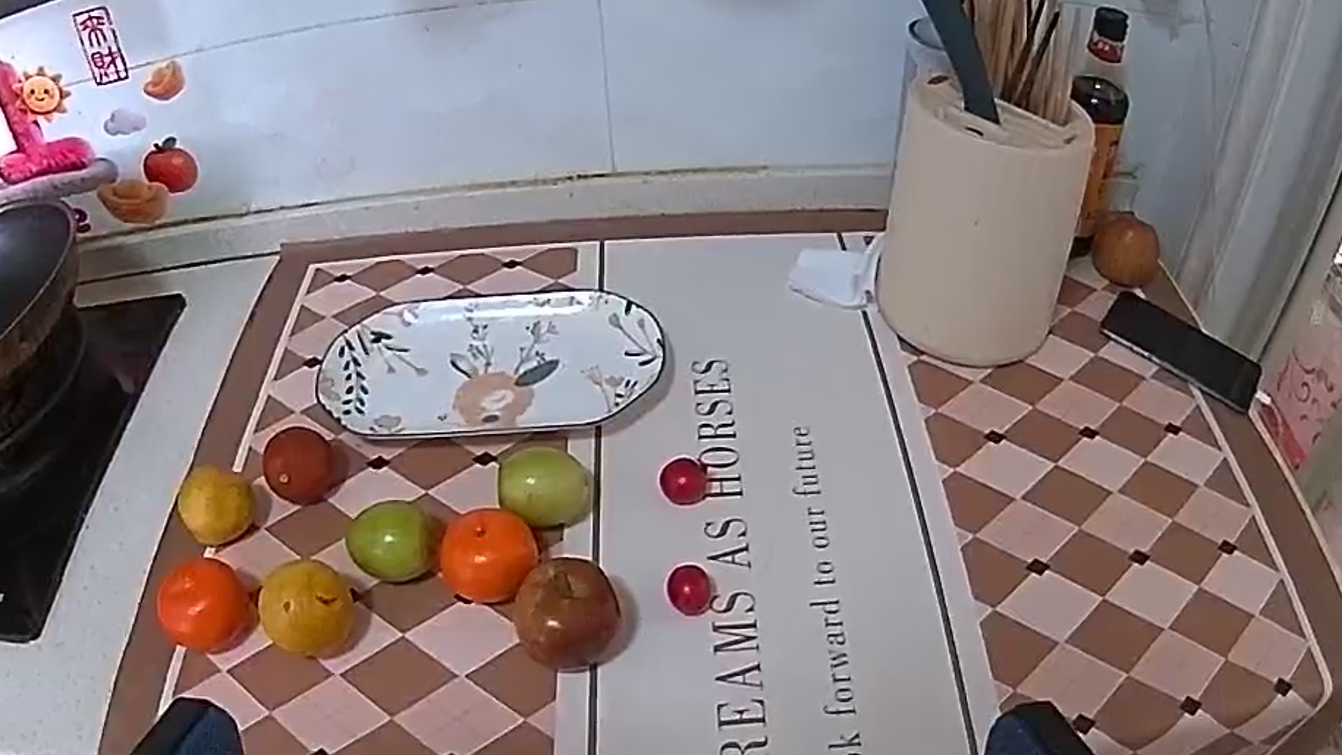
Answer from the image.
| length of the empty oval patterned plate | 11.3 inches |
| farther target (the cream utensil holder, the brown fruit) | the brown fruit |
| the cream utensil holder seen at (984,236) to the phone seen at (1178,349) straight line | 9.9 inches |
